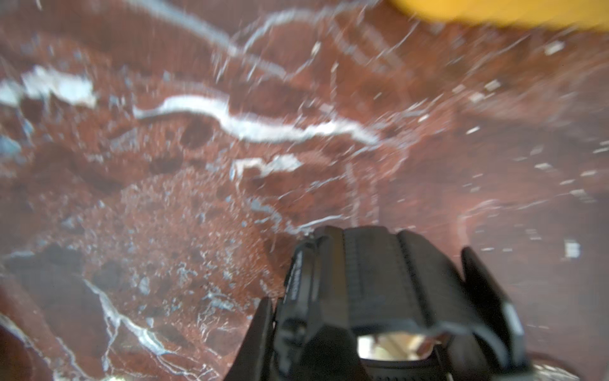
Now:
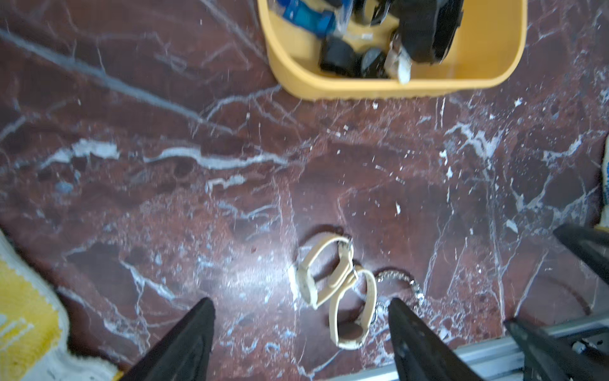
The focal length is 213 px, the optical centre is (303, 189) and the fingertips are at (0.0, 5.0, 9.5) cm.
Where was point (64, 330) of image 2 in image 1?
out of view
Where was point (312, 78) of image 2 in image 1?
out of view
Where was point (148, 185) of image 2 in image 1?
[138, 157]
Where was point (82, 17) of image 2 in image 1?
out of view
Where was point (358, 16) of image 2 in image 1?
out of view
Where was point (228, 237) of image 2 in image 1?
[260, 263]
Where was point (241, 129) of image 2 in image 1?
[301, 72]
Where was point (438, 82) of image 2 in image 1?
out of view
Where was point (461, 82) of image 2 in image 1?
out of view
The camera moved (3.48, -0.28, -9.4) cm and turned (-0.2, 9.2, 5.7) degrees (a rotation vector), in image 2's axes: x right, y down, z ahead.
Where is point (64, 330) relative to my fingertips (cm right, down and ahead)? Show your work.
Match in image 1: out of view, so can't triangulate
Estimated depth ≈ 16.9 cm
Right of the camera ≈ -19.0 cm
Down from the camera ≈ 10.5 cm
Offset = (right, down, depth) - fingertips = (-19.0, 10.5, 16.9) - (0.0, 5.0, 9.5) = (-19.0, 5.5, 7.4) cm
Between the fingers? no
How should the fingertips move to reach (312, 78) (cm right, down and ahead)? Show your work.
Match in image 1: out of view, so can't triangulate
Estimated depth ≈ 15.0 cm
Right of the camera ≈ 0.6 cm
Down from the camera ≈ -7.3 cm
Offset = (right, down, depth) - fingertips = (0.6, -7.3, 15.0) - (0.0, 5.0, 9.5) = (0.6, -12.3, 5.5) cm
Between the fingers? no
